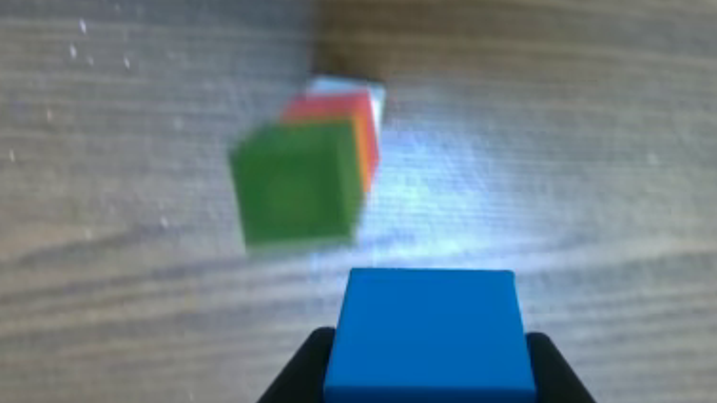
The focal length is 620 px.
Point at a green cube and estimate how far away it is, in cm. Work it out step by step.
Location: (295, 166)
Endpoints: (235, 188), (360, 177)
Span in pixels = √((360 − 235)² + (188 − 177)²) = 125 px
Physical span ≈ 2.9 cm
Depth = focal length × physical span / span in pixels = 620 × 2.9 / 125 = 14.4 cm
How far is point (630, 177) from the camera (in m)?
0.246
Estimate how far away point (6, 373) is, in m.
0.273
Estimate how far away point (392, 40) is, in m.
0.233
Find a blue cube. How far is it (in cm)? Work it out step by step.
Location: (430, 394)
Endpoints: (324, 389), (535, 389)
Span in pixels = 535 − 324 = 211 px
Physical span ≈ 2.8 cm
Depth = focal length × physical span / span in pixels = 620 × 2.8 / 211 = 8.2 cm
